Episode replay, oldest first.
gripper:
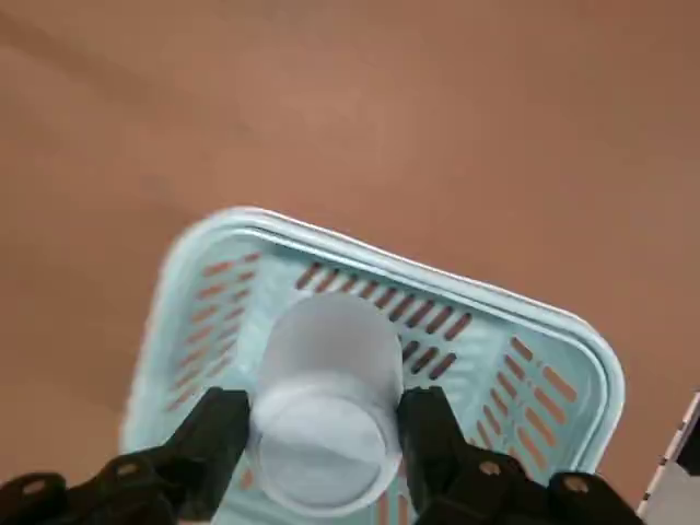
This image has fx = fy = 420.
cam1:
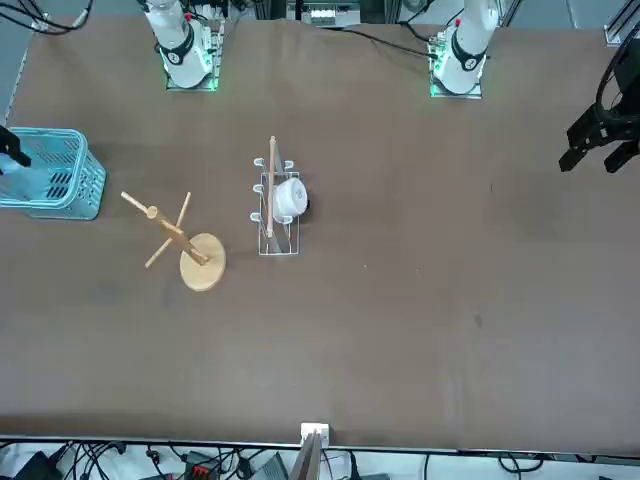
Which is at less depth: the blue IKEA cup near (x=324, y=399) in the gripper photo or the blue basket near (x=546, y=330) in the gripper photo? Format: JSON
{"result": "blue IKEA cup"}
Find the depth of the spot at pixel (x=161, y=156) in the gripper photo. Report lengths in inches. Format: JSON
{"result_in": 15.1}
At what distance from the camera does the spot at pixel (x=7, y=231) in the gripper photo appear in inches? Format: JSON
{"result_in": 15.8}
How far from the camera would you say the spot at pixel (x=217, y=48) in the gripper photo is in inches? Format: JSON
{"result_in": 14.4}
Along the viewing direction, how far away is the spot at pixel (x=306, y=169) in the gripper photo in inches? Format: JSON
{"result_in": 14.9}
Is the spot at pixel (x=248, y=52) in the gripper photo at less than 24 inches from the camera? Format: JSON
{"result": true}
